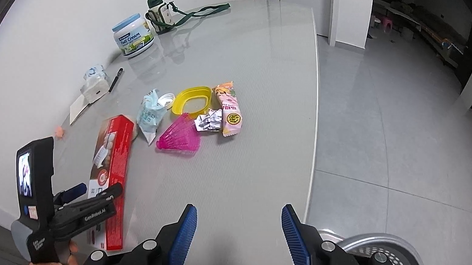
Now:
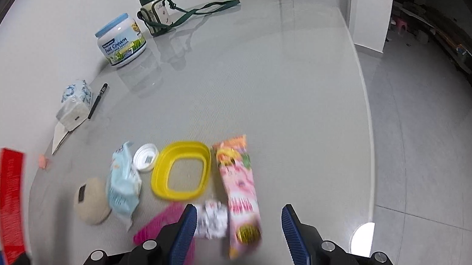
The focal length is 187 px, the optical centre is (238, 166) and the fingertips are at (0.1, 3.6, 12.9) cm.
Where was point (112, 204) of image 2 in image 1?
[143, 122]
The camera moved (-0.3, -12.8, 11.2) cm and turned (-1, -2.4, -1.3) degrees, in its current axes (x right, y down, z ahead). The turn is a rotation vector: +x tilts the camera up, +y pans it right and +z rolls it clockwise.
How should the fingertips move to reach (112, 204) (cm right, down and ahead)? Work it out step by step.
Same point in image 1: (143, 122)
Lens distortion: too large to triangulate
Estimated depth ~ 17.9 cm
Right of the camera ~ -14.8 cm
Down from the camera ~ 4.4 cm
Offset = (right, down, depth) - fingertips = (-14.8, 4.4, 17.9) - (0.1, 3.6, 12.9) = (-14.9, 0.8, 5.0) cm
Between the fingers? no
